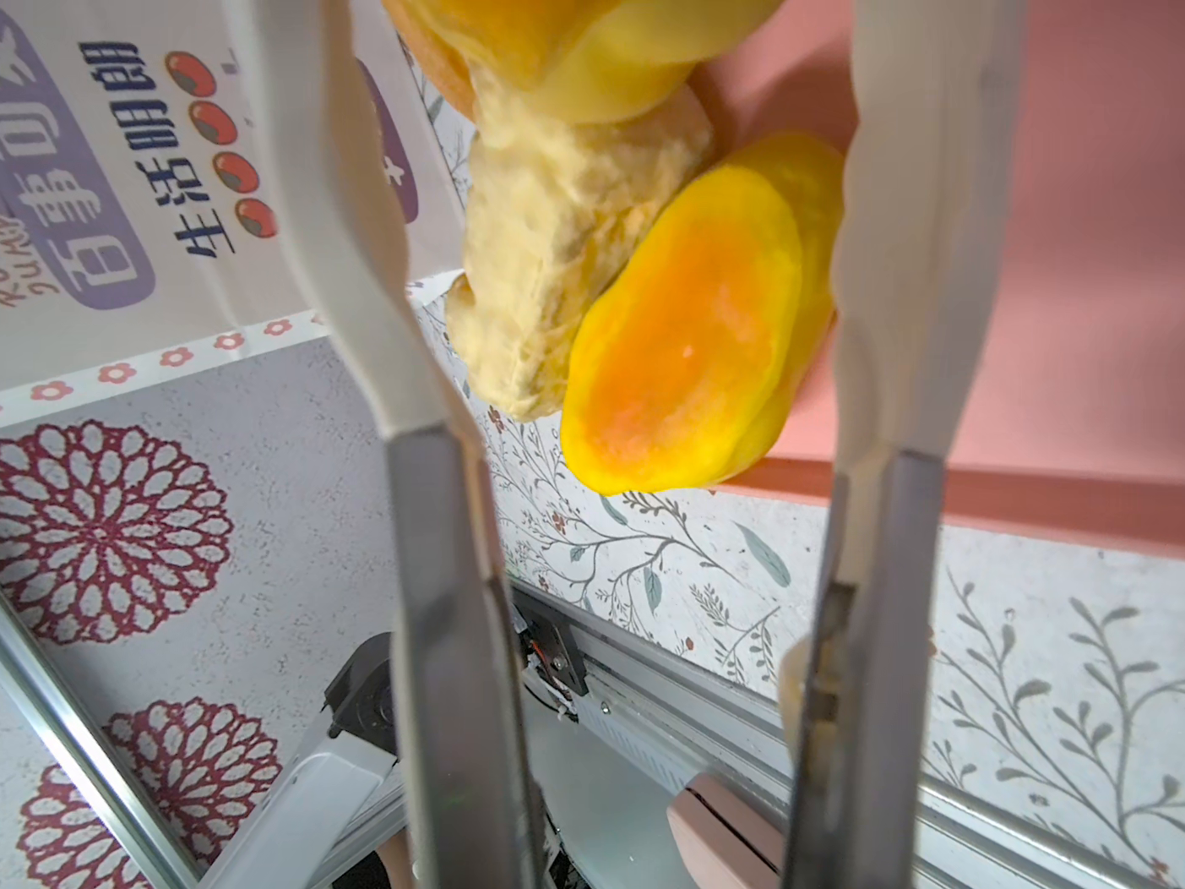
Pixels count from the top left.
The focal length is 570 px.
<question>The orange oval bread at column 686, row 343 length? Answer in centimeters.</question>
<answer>10.4</answer>
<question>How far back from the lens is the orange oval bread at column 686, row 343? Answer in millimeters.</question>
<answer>141</answer>
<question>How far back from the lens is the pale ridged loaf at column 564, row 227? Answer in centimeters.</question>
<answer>13.3</answer>
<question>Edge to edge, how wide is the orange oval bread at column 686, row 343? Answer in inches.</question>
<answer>2.2</answer>
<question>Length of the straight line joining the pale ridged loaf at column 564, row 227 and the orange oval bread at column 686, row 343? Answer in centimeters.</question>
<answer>3.8</answer>
